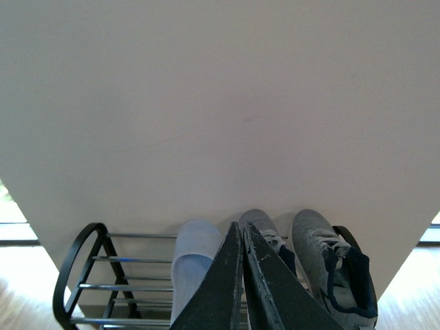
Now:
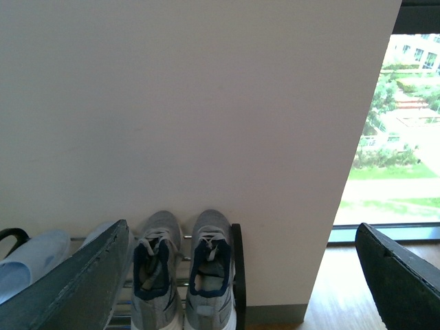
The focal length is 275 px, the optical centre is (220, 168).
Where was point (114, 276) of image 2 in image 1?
on the gripper
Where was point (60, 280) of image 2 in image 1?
on the gripper
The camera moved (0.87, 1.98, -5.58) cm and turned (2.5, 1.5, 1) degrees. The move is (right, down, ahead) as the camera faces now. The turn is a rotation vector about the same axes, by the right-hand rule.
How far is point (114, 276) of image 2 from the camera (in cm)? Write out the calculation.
In image 1: it moves with the camera, so can't triangulate
Depth: about 8.8 cm
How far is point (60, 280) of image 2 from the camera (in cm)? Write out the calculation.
In image 1: it moves with the camera, so can't triangulate
Depth: about 6.9 cm
